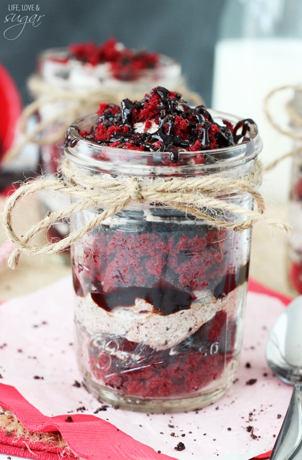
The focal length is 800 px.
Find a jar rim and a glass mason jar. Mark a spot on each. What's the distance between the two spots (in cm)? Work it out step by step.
Jar rim: pixel (143, 158), depth ≈ 28.5 cm
Glass mason jar: pixel (159, 281), depth ≈ 29.8 cm
Difference across the image ≈ 4.5 cm
Depth difference = 29.8 − 28.5 = 1.3 cm
Total distance = √(difference across the image² + depth difference²) = √(4.5² + 1.3²) = 4.7 cm
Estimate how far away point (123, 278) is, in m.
0.300
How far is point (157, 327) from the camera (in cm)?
30.4
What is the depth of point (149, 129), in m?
0.305
